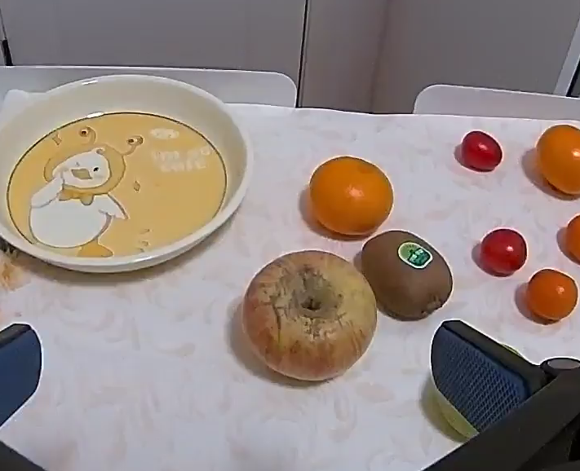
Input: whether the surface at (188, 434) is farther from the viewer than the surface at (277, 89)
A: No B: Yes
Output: A
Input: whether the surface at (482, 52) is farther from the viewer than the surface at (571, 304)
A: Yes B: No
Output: A
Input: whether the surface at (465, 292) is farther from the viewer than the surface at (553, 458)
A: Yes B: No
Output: A
